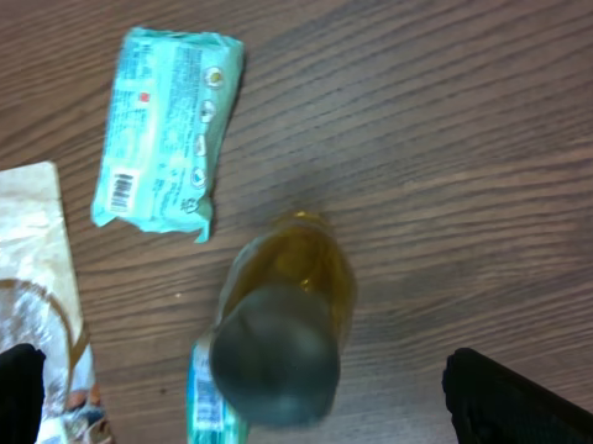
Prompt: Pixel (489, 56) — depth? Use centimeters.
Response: ~24.7cm.

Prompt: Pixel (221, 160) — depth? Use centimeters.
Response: ~25.3cm.

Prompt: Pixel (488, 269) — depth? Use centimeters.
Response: ~25.2cm.

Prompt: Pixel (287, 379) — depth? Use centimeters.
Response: ~8.9cm.

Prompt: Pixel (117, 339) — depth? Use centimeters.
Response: ~26.0cm.

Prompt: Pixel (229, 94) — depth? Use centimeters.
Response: ~23.2cm.

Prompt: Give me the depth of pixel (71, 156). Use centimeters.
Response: ~25.6cm.

